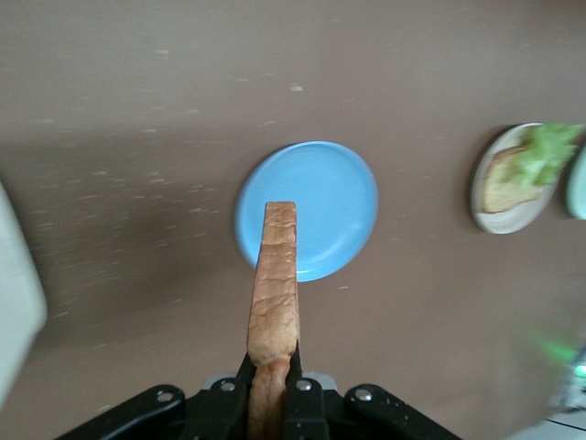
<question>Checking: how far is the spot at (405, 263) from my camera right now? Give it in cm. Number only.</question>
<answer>61.0</answer>
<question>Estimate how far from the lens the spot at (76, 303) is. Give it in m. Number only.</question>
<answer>0.421</answer>
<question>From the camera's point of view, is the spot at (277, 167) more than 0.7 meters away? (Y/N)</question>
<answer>N.</answer>
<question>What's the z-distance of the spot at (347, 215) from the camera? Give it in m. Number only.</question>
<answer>0.516</answer>
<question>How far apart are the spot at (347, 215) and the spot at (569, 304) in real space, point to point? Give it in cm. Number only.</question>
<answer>74.1</answer>
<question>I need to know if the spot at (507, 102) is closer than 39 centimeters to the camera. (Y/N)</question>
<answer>N.</answer>
